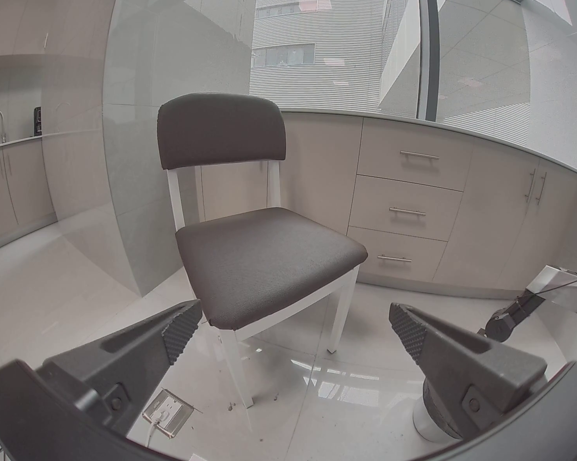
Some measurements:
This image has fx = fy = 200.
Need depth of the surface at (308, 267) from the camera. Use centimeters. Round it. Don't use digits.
Thirty-nine centimetres.

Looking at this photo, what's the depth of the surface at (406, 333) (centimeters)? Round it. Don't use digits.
Eight centimetres.

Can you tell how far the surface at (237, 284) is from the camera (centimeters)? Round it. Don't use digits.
Thirty-three centimetres.

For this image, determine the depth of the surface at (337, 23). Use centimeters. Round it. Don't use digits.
Eighty-six centimetres.

